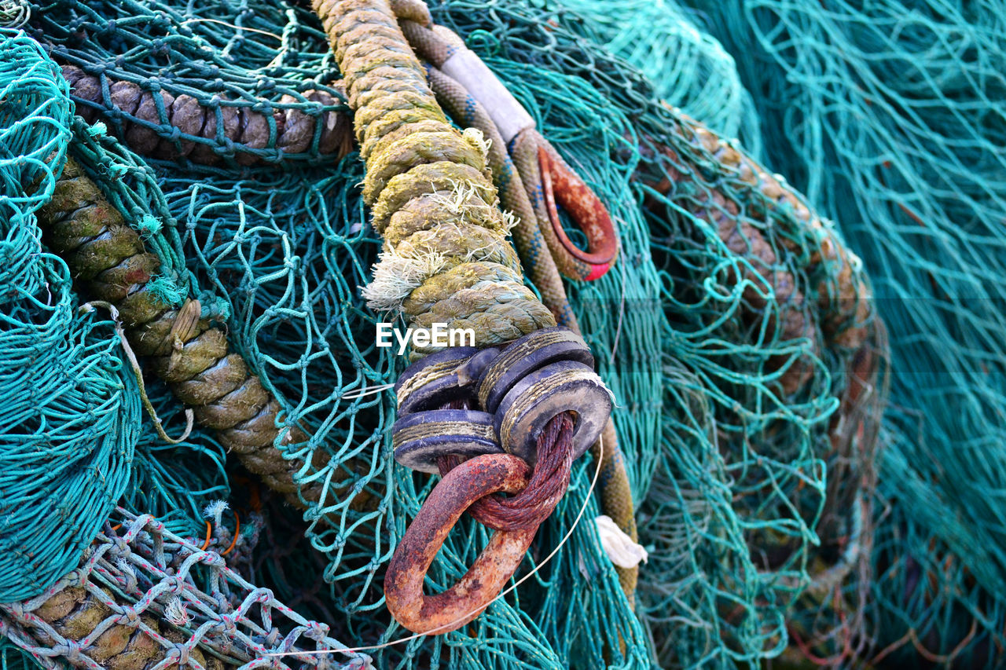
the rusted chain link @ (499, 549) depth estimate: 90.5 centimeters.
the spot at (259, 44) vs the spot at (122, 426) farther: The spot at (259, 44).
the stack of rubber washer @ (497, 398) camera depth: 88.9 centimeters.
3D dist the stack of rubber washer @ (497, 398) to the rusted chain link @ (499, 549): 11.0 centimeters.
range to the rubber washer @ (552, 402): 87.0 centimeters.
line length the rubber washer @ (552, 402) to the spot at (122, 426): 33.7 centimeters.
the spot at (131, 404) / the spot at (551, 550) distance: 40.5 centimeters.
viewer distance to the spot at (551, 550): 116.0 centimeters.
